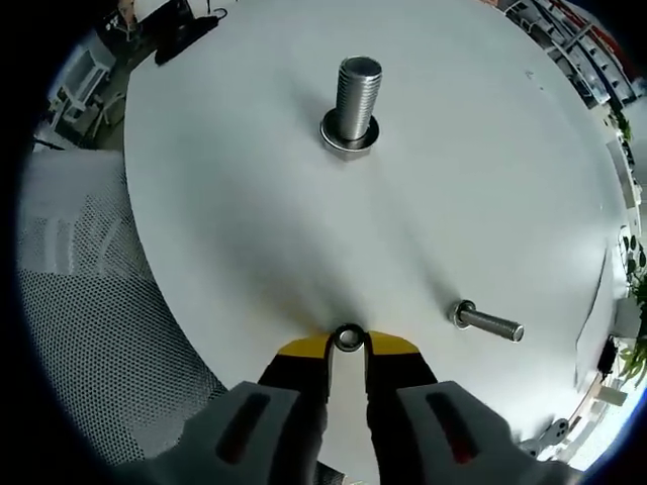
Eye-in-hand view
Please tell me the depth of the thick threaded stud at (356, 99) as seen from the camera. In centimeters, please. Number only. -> 8.2
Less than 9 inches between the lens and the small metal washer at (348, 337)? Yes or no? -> Yes
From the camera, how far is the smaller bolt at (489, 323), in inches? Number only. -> 3.4
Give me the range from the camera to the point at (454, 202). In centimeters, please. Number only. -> 13.5
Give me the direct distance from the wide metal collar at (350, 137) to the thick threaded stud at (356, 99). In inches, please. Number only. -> 1.3
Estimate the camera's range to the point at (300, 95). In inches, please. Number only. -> 5.4
